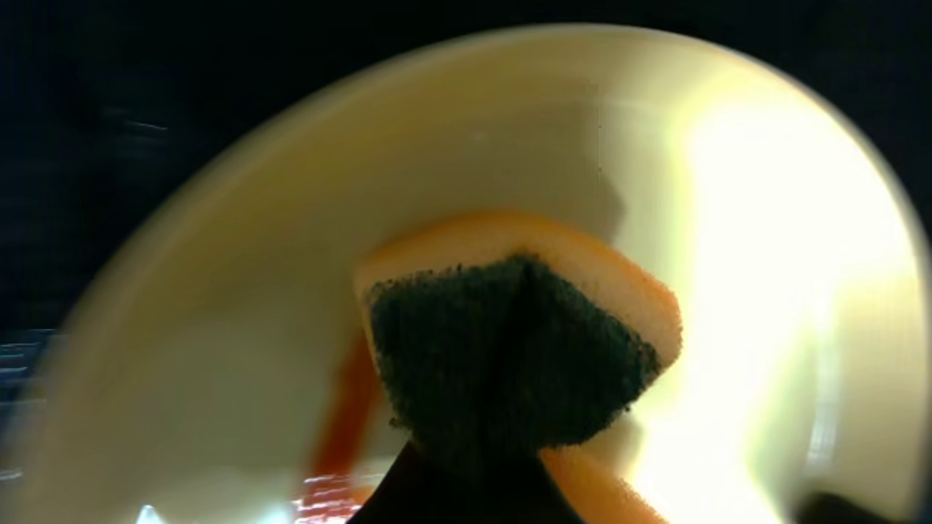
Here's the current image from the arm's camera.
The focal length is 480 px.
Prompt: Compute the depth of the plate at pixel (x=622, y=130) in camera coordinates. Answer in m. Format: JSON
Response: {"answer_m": 0.094}

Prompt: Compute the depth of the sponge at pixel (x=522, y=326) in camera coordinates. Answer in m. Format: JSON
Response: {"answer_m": 0.073}

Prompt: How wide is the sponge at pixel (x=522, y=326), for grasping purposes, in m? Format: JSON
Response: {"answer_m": 0.043}

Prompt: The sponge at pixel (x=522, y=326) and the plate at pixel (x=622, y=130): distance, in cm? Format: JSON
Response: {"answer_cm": 4.8}

